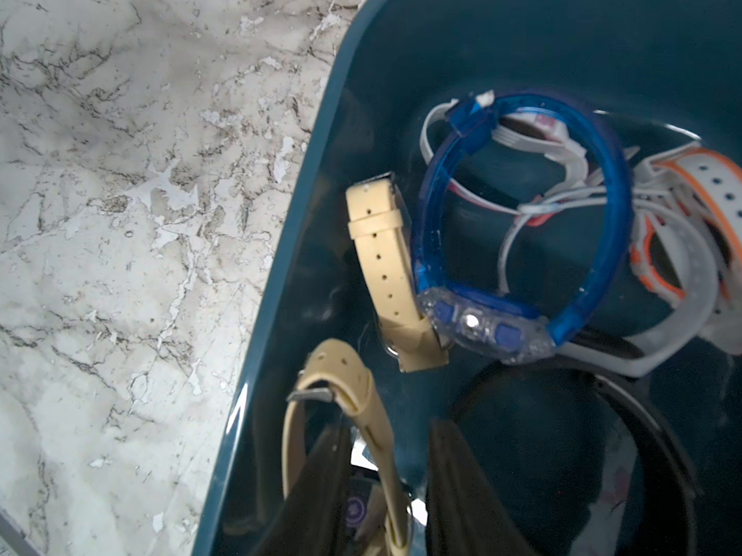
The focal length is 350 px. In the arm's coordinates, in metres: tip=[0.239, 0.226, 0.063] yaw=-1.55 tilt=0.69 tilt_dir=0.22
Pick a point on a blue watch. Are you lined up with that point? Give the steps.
Blue watch: pixel (492, 325)
Going straight down, the gripper lands at: (401, 402)
Gap right in the image ≈ 0.032 m
Gap up in the image ≈ 0.029 m
Image right, in the arm's axes = (cos(yaw), sin(yaw)) = (cos(-1.55), sin(-1.55)) = (0.021, -1.000)
Image up, in the arm's axes = (-sin(yaw), cos(yaw)) = (1.000, 0.021)
Move = gap right × image right + gap up × image up = 0.032 × (0.021, -1.000) + 0.029 × (1.000, 0.021) = (0.030, -0.031) m
Target = tip + move = (0.239, 0.226) + (0.030, -0.031) = (0.269, 0.195) m
Distance to move = √(0.030² + (-0.031)²) = 0.043 m
Lined up (within 0.02 m)? 0.043 ≥ 0.02, so no
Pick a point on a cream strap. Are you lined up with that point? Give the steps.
Cream strap: pixel (374, 214)
Going straight down, the gripper lands at: (401, 402)
Gap right in the image ≈ -0.003 m
Gap up in the image ≈ 0.061 m
Image right, in the arm's axes = (cos(yaw), sin(yaw)) = (cos(-1.55), sin(-1.55)) = (0.021, -1.000)
Image up, in the arm's axes = (-sin(yaw), cos(yaw)) = (1.000, 0.021)
Move = gap right × image right + gap up × image up = -0.003 × (0.021, -1.000) + 0.061 × (1.000, 0.021) = (0.061, 0.004) m
Target = tip + move = (0.239, 0.226) + (0.061, 0.004) = (0.300, 0.230) m
Distance to move = √(0.061² + 0.004²) = 0.061 m
Lined up (within 0.02 m)? 0.061 ≥ 0.02, so no
